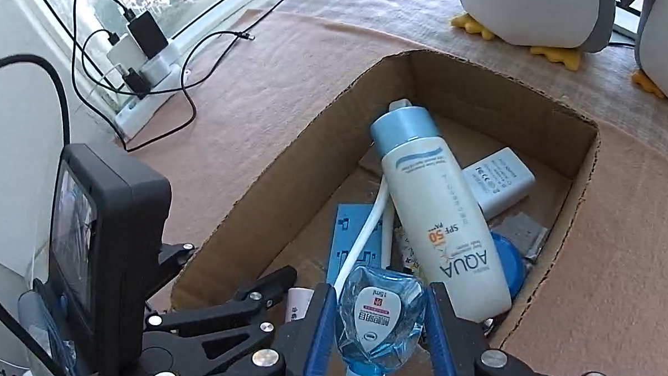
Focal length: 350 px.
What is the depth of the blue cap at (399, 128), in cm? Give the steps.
True span ≈ 4.1 cm
Endpoints: (373, 139), (431, 117)
Span in the image = √((431 - 373)² + (139 - 117)²) = 62 px
Distance from the camera = focal length × true span / span in the image = 350 × 4.1 / 62 = 23.1 cm
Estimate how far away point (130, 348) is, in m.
0.103
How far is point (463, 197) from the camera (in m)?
0.195
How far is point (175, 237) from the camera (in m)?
0.285
